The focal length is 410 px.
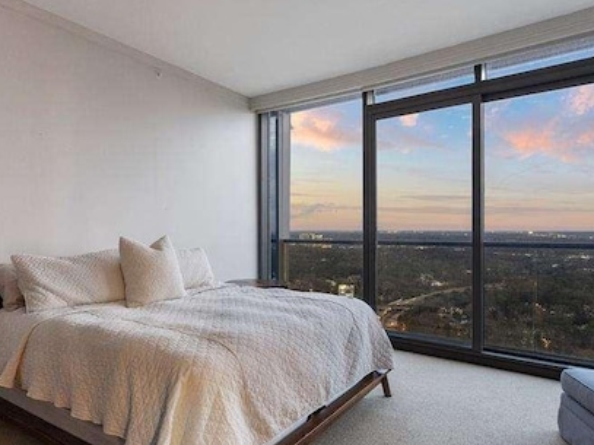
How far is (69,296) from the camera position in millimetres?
2323

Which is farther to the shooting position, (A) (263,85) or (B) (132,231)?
(A) (263,85)

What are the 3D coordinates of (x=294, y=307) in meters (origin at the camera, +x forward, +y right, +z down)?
(2.36, -0.03, 0.49)

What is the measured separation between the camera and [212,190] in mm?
4223

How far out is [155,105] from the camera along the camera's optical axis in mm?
3579

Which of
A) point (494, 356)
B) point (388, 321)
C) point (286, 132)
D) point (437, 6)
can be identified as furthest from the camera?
point (286, 132)

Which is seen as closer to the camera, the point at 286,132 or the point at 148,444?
the point at 148,444

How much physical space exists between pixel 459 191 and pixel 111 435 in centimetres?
329

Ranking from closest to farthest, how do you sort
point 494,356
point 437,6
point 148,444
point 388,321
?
point 148,444, point 437,6, point 494,356, point 388,321

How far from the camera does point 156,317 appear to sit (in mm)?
2105

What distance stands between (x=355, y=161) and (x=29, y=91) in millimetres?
2923

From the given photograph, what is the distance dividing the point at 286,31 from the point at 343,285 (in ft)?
8.31

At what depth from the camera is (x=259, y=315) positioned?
2.12 meters

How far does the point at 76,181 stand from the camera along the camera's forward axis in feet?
9.58

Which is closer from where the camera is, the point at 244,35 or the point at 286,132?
the point at 244,35

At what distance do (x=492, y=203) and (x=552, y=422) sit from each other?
67.5 inches

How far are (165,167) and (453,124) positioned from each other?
2610 millimetres

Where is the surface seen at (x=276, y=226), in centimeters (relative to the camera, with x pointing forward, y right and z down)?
(495, -27, 5)

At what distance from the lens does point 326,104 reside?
15.0 feet

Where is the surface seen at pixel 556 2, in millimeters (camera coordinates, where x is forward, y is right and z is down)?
(2953, 1724, -1477)

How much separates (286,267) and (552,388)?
274 centimetres

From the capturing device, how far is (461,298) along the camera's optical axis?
373 centimetres

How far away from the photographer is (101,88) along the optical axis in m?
3.12
